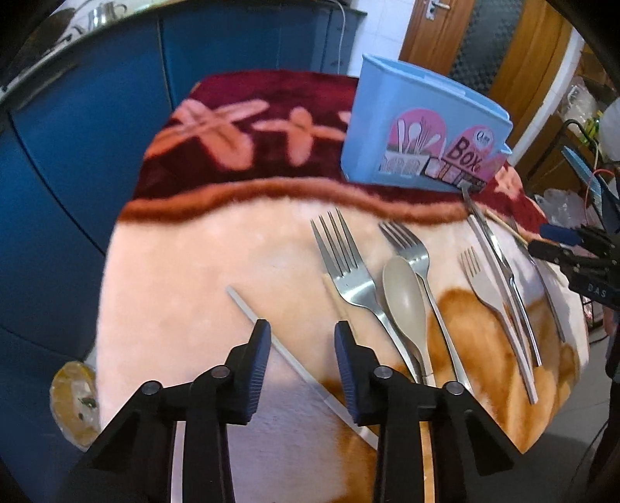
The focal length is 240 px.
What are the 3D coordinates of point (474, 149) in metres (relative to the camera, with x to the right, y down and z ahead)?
(0.159, -0.108, 0.163)

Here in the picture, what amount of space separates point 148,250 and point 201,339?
0.252 ft

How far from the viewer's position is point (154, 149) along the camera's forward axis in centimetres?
19.0

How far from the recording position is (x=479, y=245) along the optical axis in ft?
0.599

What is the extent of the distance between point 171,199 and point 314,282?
13.2 centimetres

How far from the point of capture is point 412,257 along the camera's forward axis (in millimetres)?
158

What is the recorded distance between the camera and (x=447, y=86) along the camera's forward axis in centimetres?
15.8

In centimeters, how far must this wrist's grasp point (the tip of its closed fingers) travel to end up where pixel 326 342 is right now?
1.6

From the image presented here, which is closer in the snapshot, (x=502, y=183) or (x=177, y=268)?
(x=177, y=268)

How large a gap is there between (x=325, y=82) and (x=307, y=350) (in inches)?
15.87

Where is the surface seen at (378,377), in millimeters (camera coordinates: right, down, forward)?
(26, 40, 76)

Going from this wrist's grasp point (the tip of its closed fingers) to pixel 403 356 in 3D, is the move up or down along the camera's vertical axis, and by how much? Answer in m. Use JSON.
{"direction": "down", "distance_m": 0.022}

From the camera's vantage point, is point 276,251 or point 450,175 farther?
point 450,175

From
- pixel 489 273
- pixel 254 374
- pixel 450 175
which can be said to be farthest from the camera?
pixel 450 175

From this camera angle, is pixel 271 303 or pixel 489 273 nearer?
pixel 271 303

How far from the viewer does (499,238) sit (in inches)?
7.63

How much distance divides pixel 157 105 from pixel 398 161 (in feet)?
1.957

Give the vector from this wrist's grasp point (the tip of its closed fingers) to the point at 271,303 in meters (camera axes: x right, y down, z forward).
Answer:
(-0.019, -0.012, 0.009)

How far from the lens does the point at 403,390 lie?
0.068 metres

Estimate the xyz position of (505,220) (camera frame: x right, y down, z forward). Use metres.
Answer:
(0.242, -0.053, 0.209)

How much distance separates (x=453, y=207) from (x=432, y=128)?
0.089 metres

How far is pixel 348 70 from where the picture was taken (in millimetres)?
1142

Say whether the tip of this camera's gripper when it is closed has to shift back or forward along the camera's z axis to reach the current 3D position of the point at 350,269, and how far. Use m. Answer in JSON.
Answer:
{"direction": "forward", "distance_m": 0.021}

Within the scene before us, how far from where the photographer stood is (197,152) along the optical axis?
0.642ft

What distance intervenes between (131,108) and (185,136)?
0.392 meters

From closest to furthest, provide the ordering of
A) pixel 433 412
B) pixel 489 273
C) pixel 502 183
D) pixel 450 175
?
pixel 433 412 < pixel 489 273 < pixel 450 175 < pixel 502 183

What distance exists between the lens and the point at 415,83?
114 millimetres
